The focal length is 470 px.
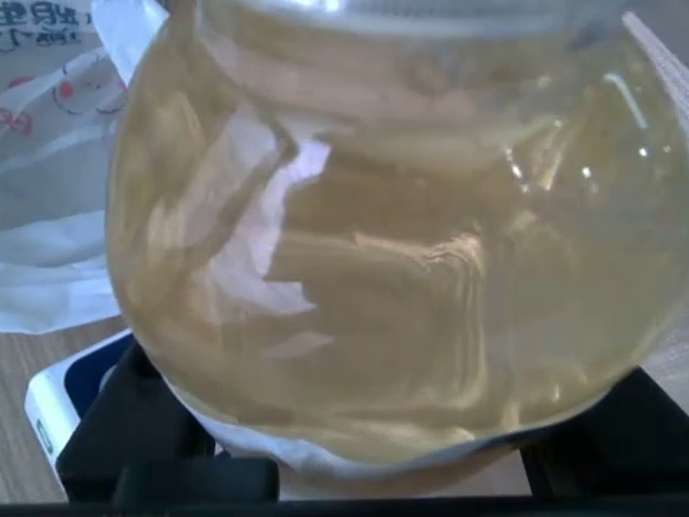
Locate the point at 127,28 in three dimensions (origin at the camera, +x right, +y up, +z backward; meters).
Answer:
(-0.159, 0.168, -0.329)

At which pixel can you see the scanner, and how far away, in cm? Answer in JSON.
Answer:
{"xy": [50, 410], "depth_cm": 20.9}

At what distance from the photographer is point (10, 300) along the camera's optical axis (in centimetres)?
23.3

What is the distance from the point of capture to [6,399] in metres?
0.24

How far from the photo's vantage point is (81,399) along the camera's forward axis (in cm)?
21.0

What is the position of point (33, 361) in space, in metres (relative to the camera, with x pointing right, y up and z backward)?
(-0.178, -0.059, -0.254)

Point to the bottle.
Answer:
(398, 244)

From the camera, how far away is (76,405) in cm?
20.9

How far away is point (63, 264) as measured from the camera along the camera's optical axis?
26.9 cm

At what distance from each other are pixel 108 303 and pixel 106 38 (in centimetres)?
20.6

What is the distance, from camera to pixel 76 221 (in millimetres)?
295

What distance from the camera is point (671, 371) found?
362 millimetres

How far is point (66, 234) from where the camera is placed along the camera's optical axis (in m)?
0.29
